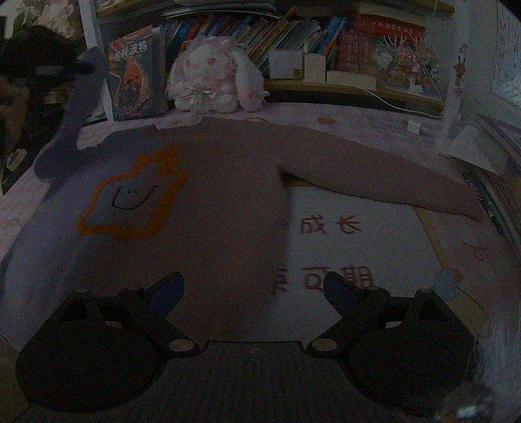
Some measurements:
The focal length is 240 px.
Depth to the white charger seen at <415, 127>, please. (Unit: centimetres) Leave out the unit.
37
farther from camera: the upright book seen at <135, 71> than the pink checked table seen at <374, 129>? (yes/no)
Yes.
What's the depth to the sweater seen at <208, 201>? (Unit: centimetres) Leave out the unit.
26
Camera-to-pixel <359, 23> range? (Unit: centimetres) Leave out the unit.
40
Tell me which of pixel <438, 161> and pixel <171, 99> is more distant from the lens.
pixel <171, 99>
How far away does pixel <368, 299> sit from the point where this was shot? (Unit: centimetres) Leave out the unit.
8
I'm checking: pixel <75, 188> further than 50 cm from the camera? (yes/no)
No.
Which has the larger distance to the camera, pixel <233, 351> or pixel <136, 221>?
pixel <136, 221>
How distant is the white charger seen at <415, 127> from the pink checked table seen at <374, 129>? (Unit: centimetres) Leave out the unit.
9
